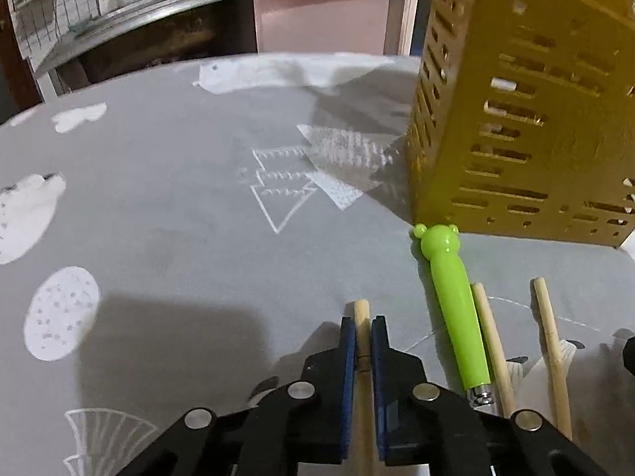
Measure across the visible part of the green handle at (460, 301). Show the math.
Physical size ~ 1.4 cm
Edge pixels: (440, 308), (473, 298)
Size in the image = sqrt((473 - 440)**2 + (308 - 298)**2) = 34 px
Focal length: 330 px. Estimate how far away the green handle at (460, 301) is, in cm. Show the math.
Depth = focal length * physical size / size in the image = 330 * 1.4 / 34 = 13.6 cm
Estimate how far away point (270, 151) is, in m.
0.191
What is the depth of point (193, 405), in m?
0.107
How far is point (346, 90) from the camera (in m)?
0.238
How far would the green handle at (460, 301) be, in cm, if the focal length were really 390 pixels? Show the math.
Depth = focal length * physical size / size in the image = 390 * 1.4 / 34 = 16.1 cm
